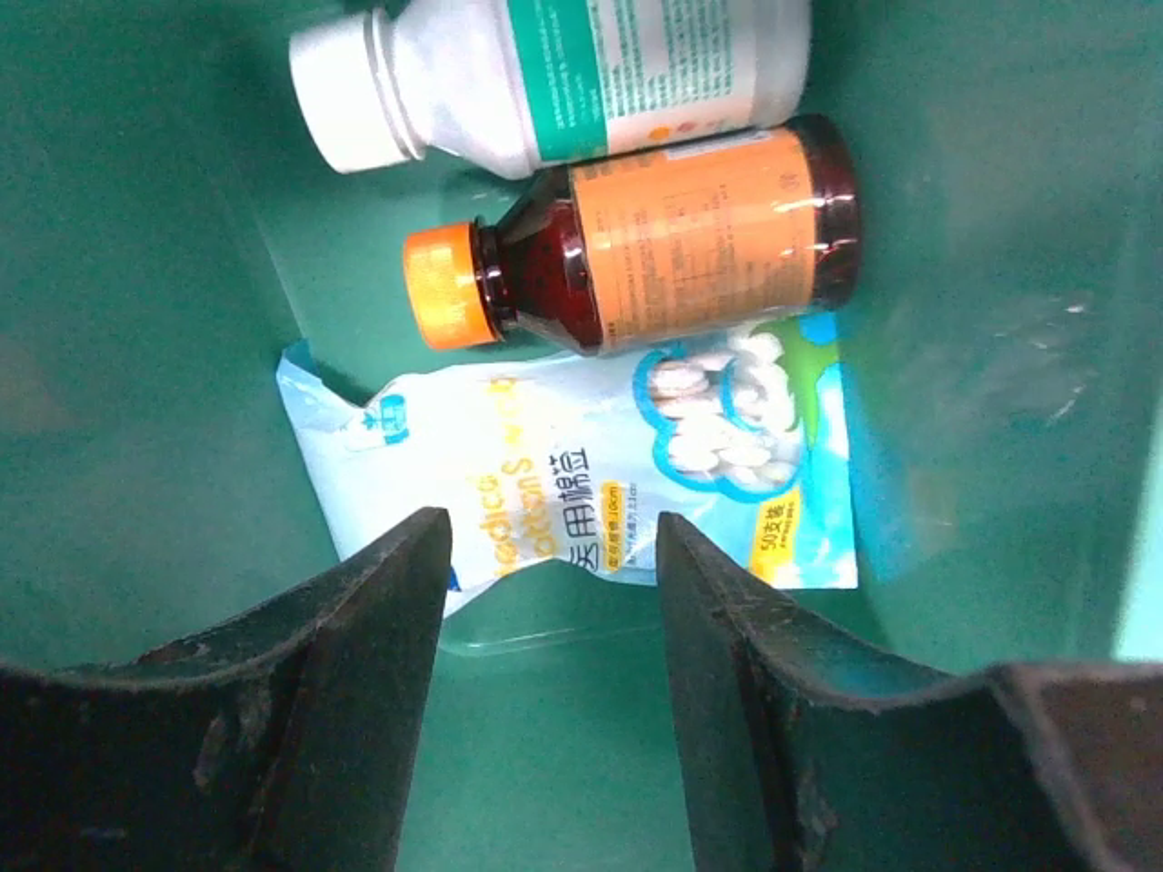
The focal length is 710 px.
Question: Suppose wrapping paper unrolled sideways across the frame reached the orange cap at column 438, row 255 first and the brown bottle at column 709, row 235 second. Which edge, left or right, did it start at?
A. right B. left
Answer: B. left

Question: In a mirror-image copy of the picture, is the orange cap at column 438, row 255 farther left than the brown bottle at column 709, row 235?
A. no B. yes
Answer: A. no

